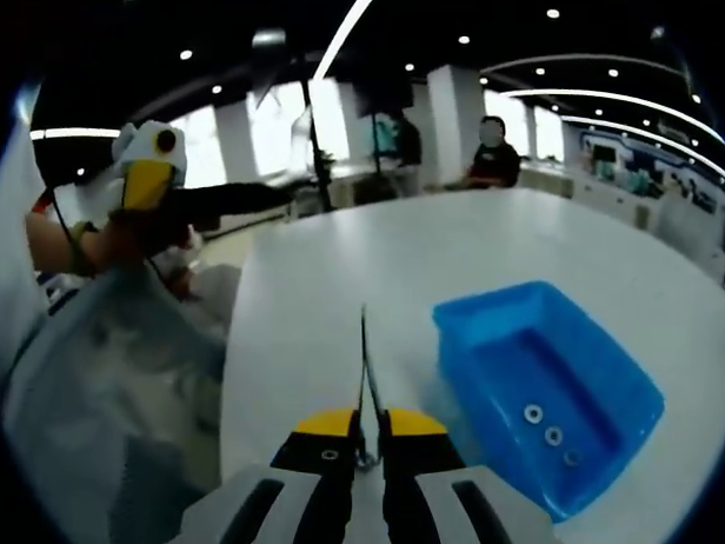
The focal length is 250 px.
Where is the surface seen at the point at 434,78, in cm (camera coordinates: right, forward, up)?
(118.5, 315.3, 329.8)

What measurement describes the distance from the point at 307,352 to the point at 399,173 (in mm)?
2205

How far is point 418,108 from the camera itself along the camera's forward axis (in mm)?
3844

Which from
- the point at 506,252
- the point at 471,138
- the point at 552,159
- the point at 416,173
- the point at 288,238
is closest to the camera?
the point at 506,252

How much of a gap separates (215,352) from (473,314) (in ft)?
0.881

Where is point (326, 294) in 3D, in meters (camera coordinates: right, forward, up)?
(-0.047, 0.327, -0.030)

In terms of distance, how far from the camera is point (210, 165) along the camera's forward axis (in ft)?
11.020

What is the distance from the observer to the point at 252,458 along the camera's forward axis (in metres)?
0.132

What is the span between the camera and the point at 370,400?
175mm

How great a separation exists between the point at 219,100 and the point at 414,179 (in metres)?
3.575

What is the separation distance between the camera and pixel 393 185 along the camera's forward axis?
230.5 centimetres

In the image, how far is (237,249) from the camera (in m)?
3.097

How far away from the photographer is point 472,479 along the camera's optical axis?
45mm

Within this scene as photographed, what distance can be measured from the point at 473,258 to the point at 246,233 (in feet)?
13.150

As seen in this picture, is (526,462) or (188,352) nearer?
(526,462)

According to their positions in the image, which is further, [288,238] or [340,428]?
[288,238]

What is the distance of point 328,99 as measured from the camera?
350.8cm

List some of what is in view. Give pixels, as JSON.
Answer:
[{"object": "tweezers", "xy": [367, 360]}, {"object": "blue container", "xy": [464, 327]}]
